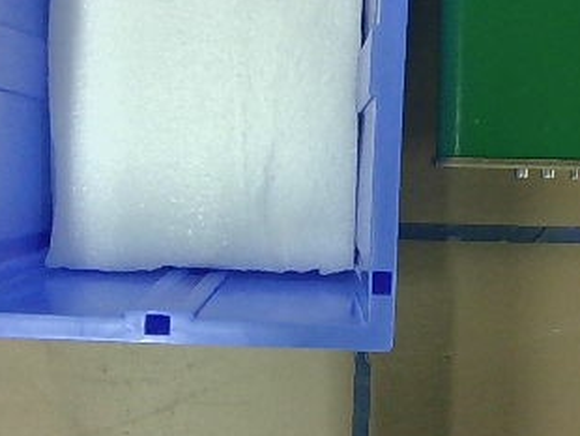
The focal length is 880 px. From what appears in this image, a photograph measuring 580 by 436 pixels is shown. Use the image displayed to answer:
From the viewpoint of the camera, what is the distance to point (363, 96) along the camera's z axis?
0.448 metres

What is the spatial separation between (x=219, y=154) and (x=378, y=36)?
0.443ft

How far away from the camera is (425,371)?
525 mm

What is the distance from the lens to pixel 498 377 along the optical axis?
0.523 m

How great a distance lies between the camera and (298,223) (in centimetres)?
49.0

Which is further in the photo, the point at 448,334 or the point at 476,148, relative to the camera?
the point at 448,334

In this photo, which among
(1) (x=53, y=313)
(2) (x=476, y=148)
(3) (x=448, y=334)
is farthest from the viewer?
(3) (x=448, y=334)

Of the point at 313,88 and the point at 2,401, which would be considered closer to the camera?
the point at 313,88

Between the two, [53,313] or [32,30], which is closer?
[53,313]

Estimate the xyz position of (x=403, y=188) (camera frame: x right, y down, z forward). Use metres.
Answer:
(0.067, -0.018, 0.513)

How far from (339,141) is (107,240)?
0.460 ft

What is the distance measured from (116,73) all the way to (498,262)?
0.245 m

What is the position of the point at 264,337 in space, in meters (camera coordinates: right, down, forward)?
(-0.011, 0.052, 0.382)

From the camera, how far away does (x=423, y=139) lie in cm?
50.9

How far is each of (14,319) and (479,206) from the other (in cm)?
26.7

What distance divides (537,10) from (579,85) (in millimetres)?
45

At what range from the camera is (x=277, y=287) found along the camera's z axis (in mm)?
479

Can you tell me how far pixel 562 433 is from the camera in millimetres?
526

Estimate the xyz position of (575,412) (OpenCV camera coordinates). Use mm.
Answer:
(175, 119, 524)

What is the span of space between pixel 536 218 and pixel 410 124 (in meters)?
0.093

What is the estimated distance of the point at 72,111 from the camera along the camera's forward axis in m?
0.487

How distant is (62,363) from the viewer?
532 mm

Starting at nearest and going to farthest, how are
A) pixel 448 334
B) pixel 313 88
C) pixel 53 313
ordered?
pixel 53 313 < pixel 313 88 < pixel 448 334
